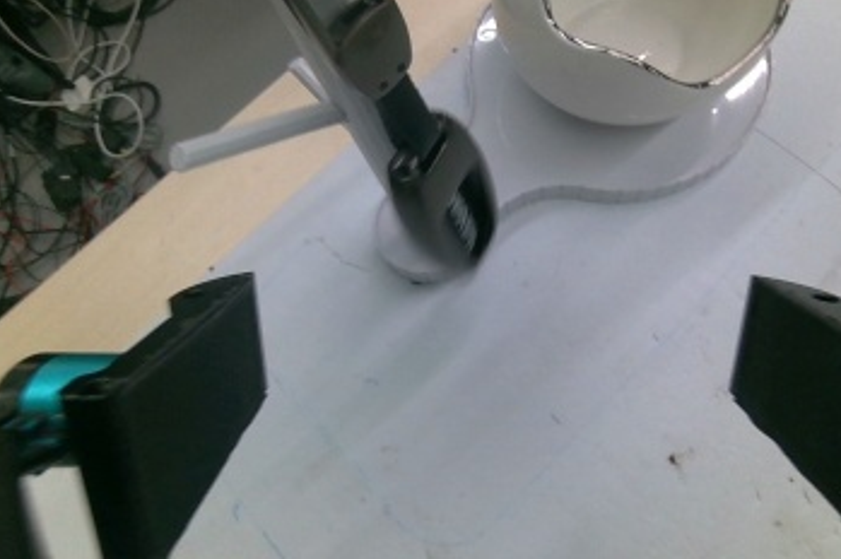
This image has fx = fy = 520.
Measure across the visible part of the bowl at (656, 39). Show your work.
Actual span ≈ 11.2 cm
Edge pixels: (509, 53), (762, 53)
Span in pixels = 762 - 509 = 253 px
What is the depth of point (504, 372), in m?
0.27
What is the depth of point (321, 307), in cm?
28.9
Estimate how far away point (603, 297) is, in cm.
27.1
